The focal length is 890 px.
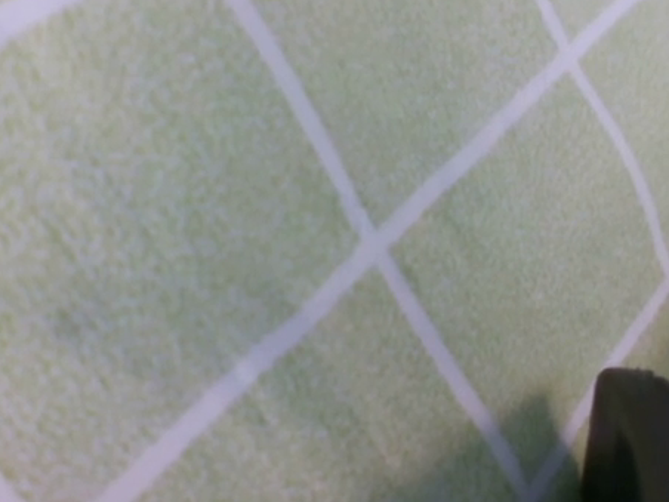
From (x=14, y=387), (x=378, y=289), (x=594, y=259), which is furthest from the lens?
(x=594, y=259)

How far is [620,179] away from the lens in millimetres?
133

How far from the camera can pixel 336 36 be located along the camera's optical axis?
101 millimetres

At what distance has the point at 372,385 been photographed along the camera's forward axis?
100 millimetres

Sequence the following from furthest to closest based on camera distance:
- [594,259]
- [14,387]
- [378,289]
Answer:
[594,259] > [378,289] > [14,387]

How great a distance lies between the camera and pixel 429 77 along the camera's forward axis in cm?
11.0

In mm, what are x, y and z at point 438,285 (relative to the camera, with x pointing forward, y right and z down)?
(108, 13, 4)

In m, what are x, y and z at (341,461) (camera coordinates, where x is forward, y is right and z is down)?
(0.096, 0.001, 0.023)

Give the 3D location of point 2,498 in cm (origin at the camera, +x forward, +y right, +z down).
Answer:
(7.4, -2.7, 2.0)

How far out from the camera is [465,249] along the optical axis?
0.111 m

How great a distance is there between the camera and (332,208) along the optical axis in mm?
99

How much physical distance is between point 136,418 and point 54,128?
0.027m

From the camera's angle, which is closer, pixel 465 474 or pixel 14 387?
pixel 14 387

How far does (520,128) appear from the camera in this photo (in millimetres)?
120

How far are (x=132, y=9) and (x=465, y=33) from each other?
1.85 inches

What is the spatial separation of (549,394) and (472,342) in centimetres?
1.6

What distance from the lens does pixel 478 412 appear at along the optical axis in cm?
11.0

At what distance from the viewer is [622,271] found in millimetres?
131

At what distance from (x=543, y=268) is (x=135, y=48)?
0.206ft

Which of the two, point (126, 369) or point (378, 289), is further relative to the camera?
point (378, 289)

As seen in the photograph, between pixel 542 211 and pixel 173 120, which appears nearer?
pixel 173 120

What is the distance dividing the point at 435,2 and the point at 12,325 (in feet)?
0.215
